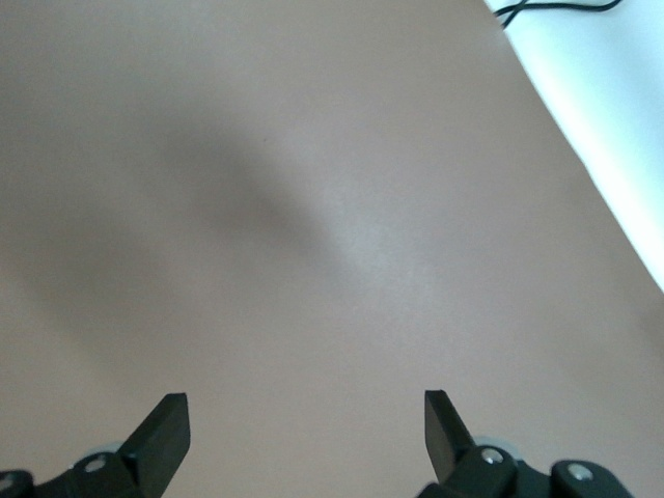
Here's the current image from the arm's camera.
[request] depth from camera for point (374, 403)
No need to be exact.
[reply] 48 cm
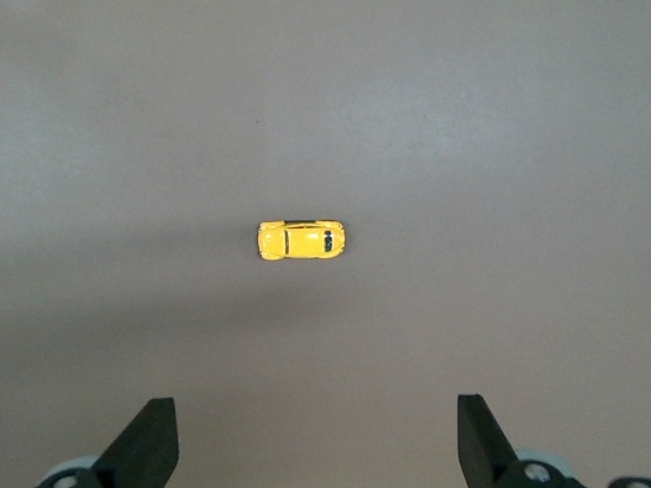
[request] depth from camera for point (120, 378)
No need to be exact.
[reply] 64 cm
